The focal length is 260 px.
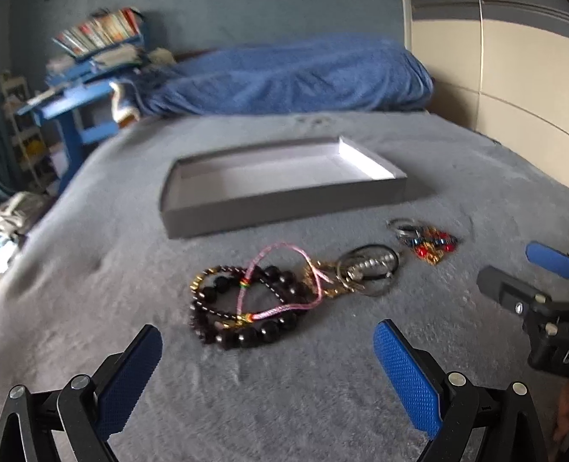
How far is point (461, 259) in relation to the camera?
225 mm

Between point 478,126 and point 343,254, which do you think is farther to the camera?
point 478,126

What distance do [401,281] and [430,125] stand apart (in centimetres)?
83.8

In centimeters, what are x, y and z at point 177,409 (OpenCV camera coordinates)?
(-6.2, 10.5, 11.9)

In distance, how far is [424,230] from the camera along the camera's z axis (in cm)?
26.2

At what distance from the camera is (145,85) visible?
89.6 cm

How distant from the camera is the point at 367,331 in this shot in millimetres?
167

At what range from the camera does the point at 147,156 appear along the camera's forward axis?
53.3 cm

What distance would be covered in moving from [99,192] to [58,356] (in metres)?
0.331

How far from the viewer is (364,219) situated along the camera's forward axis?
28.7 centimetres

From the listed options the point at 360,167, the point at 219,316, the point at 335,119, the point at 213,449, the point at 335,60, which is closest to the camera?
the point at 213,449

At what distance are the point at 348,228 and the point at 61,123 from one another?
77.58 inches

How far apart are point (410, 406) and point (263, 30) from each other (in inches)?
76.98

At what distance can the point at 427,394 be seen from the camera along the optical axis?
0.195 feet

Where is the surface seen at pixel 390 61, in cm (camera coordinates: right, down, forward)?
(47.1, -75.2, 90.9)

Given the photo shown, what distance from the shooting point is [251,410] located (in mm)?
122

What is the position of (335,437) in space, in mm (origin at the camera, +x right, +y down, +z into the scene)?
(29, 109, 106)

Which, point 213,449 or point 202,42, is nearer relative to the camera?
point 213,449

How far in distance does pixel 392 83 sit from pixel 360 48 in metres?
0.269

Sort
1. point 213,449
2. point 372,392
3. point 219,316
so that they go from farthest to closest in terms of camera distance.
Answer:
point 219,316 → point 372,392 → point 213,449

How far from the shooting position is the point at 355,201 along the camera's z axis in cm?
29.6

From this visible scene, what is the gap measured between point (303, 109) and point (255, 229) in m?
0.856

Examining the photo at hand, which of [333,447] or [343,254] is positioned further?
[343,254]
